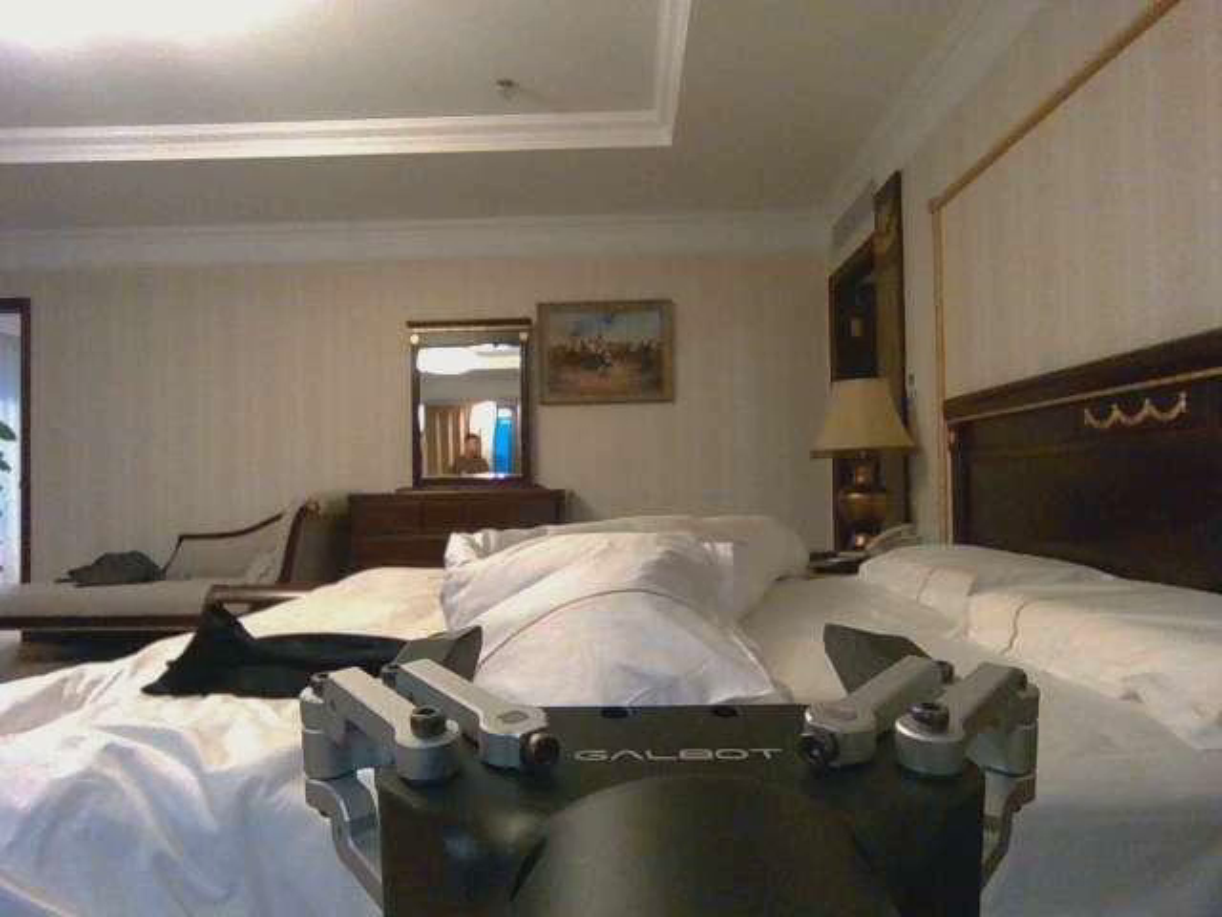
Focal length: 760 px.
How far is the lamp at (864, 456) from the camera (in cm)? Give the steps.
Actual size ≈ 53.7 cm
Edge pixels: (834, 381), (885, 507)
Apparent size = √((885 - 834)² + (507 - 381)²) = 136 px
Distance = focal length × actual size / apparent size = 760 × 53.7 / 136 = 300.1 cm
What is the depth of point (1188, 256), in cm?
154.8
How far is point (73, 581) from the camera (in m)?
3.916
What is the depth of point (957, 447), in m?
2.505
